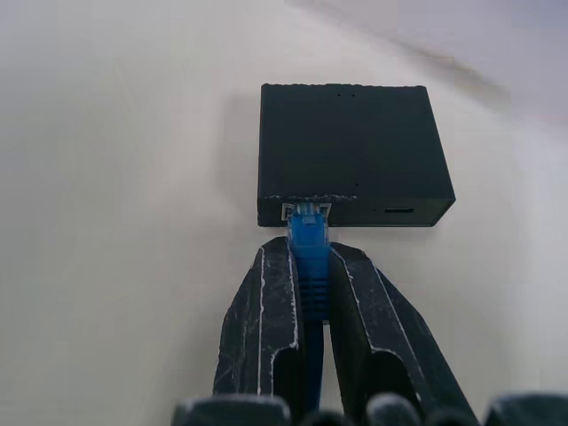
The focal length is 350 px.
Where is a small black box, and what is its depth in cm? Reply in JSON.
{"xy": [358, 148], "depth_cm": 10.2}
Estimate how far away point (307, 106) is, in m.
0.108
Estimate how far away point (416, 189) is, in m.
0.098
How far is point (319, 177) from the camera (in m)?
0.098
